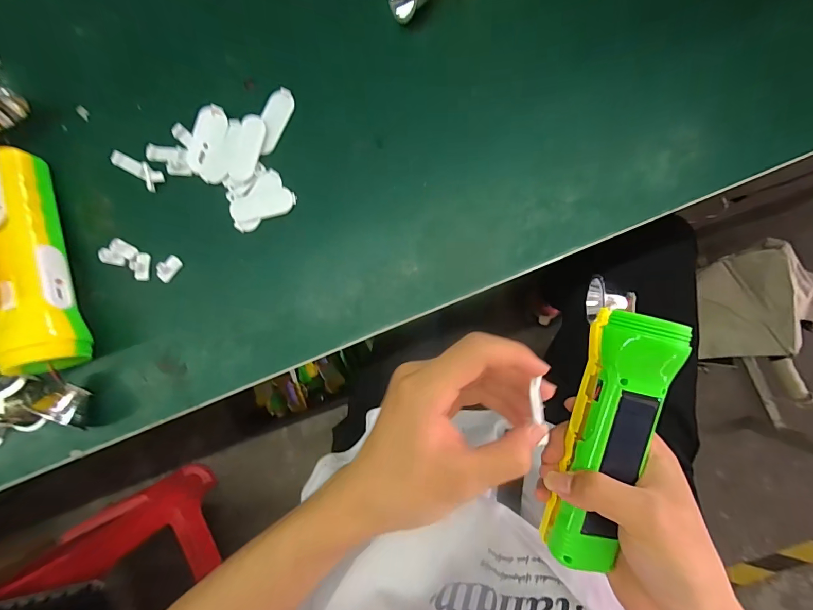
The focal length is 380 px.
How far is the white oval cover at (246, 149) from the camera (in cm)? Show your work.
Edges: (256, 115), (238, 184)
Real size ≈ 5.4 cm
Apparent size = √((256 - 238)² + (184 - 115)²) = 71 px
Distance = focal length · real size / apparent size = 380 · 5.4 / 71 = 28.9 cm
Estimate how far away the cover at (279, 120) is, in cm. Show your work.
Edges: (291, 92), (261, 153)
Real size ≈ 5.1 cm
Apparent size = √((291 - 261)² + (153 - 92)²) = 68 px
Distance = focal length · real size / apparent size = 380 · 5.1 / 68 = 28.5 cm
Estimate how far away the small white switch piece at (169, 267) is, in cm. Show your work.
Edges: (158, 278), (178, 257)
Real size ≈ 2.2 cm
Apparent size = √((178 - 158)² + (278 - 257)²) = 29 px
Distance = focal length · real size / apparent size = 380 · 2.2 / 29 = 28.8 cm
